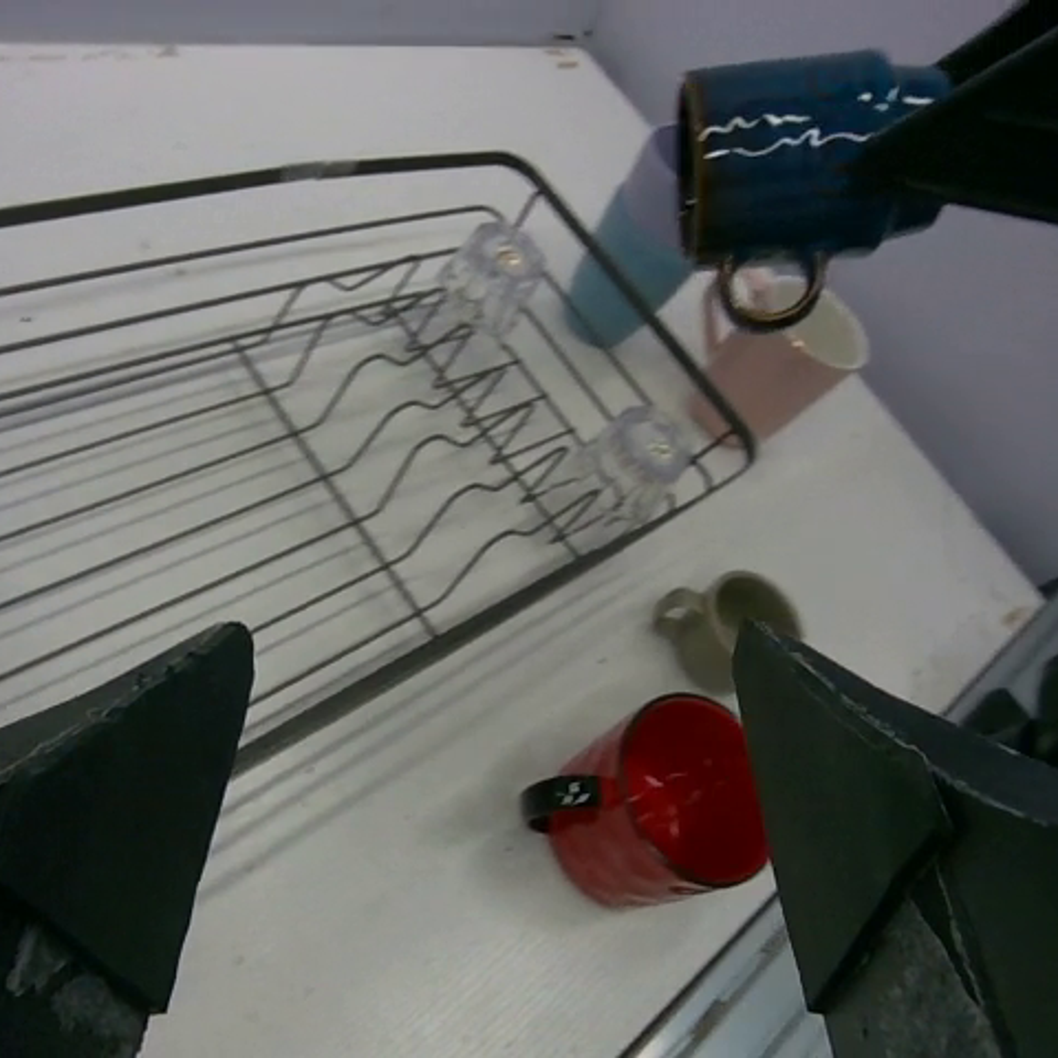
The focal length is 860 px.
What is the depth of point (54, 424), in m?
0.436
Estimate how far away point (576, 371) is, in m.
0.622
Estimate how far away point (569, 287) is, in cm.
63.9
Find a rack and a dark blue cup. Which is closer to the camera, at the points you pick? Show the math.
Rack: pixel (100, 461), depth ≈ 43.6 cm
Dark blue cup: pixel (774, 133), depth ≈ 25.7 cm
Depths: 25.7 < 43.6
Answer: dark blue cup
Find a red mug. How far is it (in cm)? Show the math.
Location: (646, 849)
Edges: (620, 725), (664, 900)
Apparent span = √((664 - 620)² + (900 - 725)²) = 180 px
Physical span ≈ 8.1 cm
Depth = focal length · physical span / apparent span = 860 · 8.1 / 180 = 38.7 cm
